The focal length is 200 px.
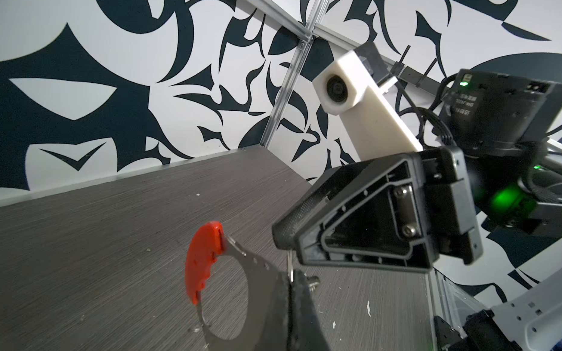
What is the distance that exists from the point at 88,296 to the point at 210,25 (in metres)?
0.493

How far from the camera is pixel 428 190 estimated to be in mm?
119

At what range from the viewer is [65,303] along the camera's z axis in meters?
0.268

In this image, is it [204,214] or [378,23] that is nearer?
[204,214]

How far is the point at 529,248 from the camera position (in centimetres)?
54.6

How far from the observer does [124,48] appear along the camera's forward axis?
354mm

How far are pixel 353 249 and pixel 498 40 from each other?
0.723 metres

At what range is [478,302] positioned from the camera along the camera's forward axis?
0.633 m

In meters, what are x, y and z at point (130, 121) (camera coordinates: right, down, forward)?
(-0.311, -0.107, 0.429)

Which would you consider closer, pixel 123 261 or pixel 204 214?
pixel 123 261

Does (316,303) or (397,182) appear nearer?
(397,182)

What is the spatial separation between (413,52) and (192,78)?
0.620m

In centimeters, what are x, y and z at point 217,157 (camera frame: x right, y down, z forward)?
(-19.7, -5.5, 64.7)

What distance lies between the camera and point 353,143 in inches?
6.82

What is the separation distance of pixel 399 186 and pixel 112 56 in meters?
0.466

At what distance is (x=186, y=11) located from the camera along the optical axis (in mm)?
390

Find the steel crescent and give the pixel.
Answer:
(259, 268)

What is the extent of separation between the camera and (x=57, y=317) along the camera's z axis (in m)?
0.258
